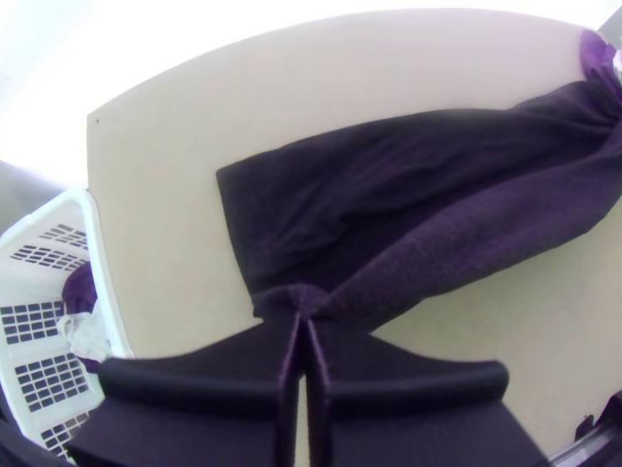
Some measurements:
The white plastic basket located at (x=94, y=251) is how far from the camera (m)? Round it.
About 0.29 metres.
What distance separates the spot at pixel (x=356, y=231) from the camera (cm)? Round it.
It's roughly 29 centimetres from the lens.
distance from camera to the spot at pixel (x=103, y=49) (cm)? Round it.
I'd estimate 33 centimetres.
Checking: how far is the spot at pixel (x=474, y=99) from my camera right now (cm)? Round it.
32 centimetres, roughly.
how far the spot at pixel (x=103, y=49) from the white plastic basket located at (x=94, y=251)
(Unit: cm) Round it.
My estimate is 34 centimetres.
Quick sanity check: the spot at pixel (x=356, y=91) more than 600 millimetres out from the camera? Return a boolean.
False
